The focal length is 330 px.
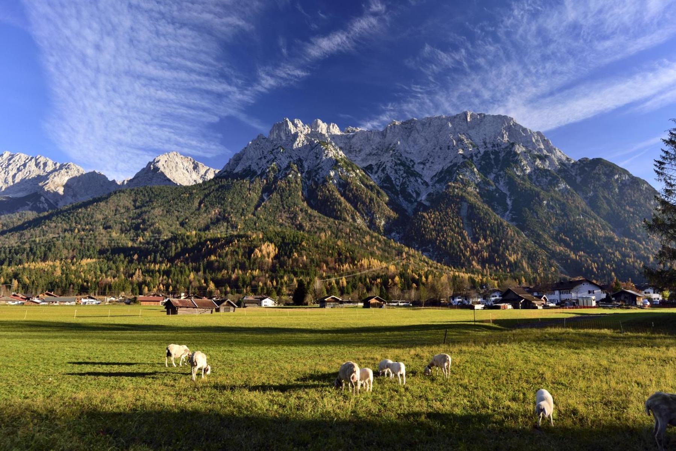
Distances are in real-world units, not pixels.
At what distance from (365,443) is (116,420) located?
28.3 feet

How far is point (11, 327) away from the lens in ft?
166

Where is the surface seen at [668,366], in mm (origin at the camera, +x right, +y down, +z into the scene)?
(18529, 7885, 18391)

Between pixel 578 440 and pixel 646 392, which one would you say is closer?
pixel 578 440

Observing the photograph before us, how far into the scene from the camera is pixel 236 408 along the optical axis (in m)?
12.5

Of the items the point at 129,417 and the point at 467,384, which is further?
the point at 467,384

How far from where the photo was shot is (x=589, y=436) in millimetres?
9898

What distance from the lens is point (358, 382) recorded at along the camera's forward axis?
14867 millimetres

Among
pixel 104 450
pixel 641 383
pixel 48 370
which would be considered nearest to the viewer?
pixel 104 450

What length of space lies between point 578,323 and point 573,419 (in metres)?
41.8

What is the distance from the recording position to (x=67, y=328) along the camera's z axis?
168 ft

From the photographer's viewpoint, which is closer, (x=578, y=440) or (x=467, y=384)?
(x=578, y=440)

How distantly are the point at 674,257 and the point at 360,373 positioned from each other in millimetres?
35801

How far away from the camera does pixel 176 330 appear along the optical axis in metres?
49.9

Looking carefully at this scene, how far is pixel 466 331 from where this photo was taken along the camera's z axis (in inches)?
1684

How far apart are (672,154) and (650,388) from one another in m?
34.1

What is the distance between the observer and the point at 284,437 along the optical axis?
9.89 metres

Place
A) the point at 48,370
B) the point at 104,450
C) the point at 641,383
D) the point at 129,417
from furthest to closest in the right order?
1. the point at 48,370
2. the point at 641,383
3. the point at 129,417
4. the point at 104,450

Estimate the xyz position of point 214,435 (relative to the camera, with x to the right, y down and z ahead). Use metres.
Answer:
(-3.84, 6.52, 10.20)

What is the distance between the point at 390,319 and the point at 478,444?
63.6m

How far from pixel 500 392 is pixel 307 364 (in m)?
12.2

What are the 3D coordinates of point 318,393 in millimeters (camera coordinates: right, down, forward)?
(-862, 7434, 14477)

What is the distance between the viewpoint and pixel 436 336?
37.9 meters
